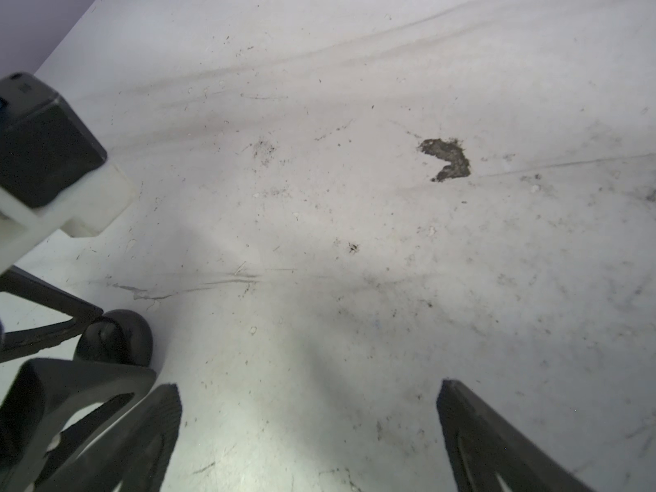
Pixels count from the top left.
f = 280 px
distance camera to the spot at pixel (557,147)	15.5 centimeters
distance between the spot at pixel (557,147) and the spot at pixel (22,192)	23.4 centimeters
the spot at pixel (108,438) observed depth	6.6 centimeters
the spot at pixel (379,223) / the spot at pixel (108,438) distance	14.1 centimeters
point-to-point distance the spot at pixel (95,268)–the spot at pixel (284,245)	15.7 centimeters
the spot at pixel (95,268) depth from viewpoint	20.1 centimeters
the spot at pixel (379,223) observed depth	16.2 centimeters
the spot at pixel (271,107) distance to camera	21.2 centimeters
